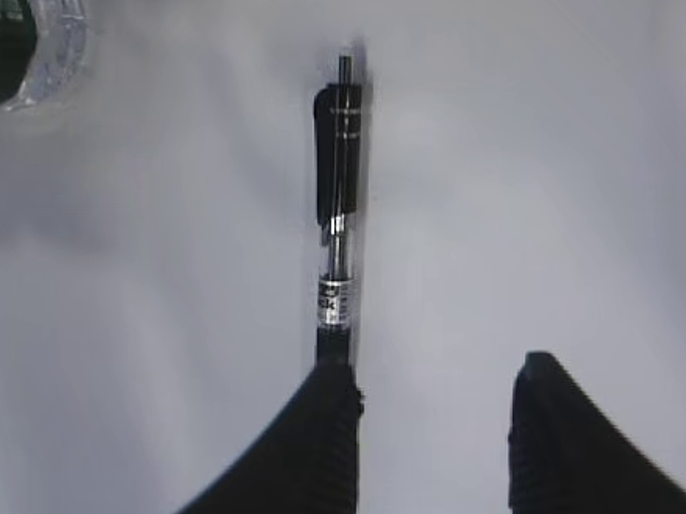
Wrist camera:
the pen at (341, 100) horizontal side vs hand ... Left.
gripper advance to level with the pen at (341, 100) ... 0.140 meters.
